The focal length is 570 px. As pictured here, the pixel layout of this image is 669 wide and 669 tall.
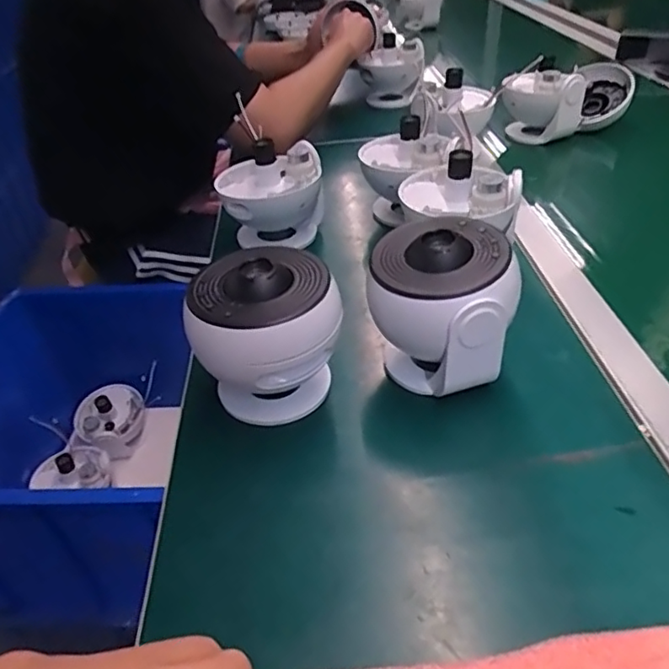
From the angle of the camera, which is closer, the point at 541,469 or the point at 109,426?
the point at 541,469

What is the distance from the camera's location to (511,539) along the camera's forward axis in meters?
0.362

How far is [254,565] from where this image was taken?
36.0 cm

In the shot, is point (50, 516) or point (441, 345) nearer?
point (441, 345)

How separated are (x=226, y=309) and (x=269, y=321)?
31 millimetres

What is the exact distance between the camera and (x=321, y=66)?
91.6cm

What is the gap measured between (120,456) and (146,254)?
0.355 m

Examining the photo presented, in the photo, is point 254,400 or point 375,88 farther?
point 375,88

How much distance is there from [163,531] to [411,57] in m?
0.906

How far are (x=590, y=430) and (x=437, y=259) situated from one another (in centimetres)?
17.0

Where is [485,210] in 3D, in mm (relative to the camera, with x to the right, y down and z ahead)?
(146, -120, 554)

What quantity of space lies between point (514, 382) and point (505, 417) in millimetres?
40

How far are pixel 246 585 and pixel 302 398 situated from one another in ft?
0.511

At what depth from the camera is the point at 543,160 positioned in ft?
2.835

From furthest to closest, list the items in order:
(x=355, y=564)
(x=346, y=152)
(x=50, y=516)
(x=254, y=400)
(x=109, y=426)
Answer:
1. (x=109, y=426)
2. (x=346, y=152)
3. (x=50, y=516)
4. (x=254, y=400)
5. (x=355, y=564)

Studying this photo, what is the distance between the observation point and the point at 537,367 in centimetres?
48.1

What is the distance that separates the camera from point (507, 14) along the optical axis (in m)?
1.994

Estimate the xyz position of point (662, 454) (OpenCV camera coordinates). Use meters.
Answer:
(0.230, 0.084, 0.403)

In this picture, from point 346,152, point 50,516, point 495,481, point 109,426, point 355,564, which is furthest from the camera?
point 109,426

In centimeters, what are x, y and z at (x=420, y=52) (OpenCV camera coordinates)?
(14.9, -49.1, 100.0)

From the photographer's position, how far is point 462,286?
1.324 ft

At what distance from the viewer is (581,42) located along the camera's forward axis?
83.84 inches

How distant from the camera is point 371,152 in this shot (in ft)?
2.224
